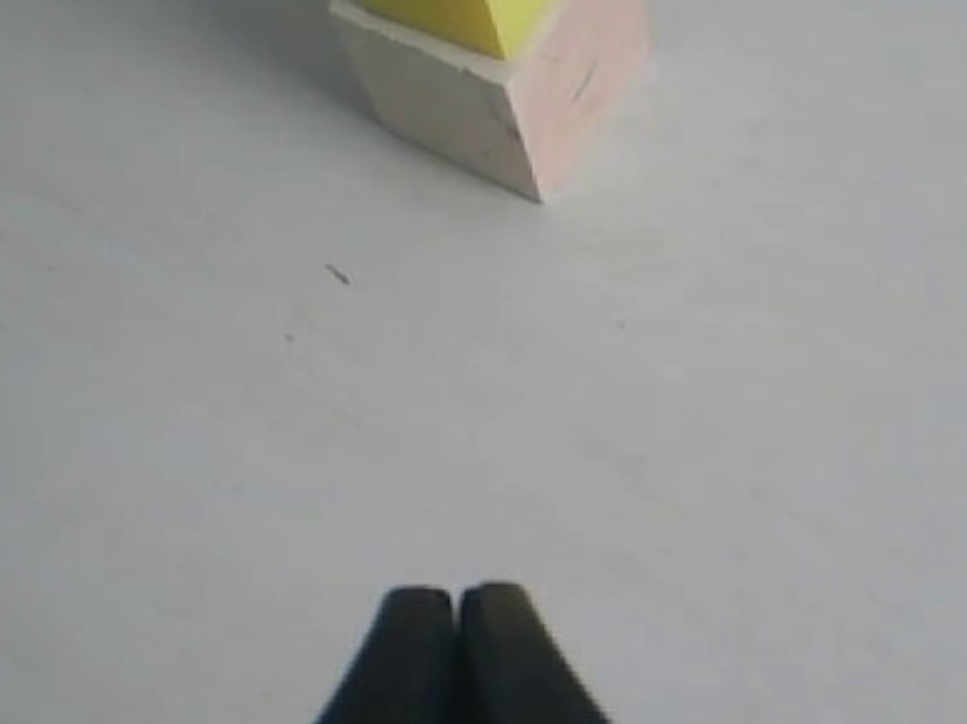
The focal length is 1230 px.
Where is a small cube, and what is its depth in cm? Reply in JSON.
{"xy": [508, 121], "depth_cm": 42.9}
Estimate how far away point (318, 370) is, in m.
0.472
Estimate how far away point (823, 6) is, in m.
0.485
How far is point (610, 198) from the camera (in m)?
0.472
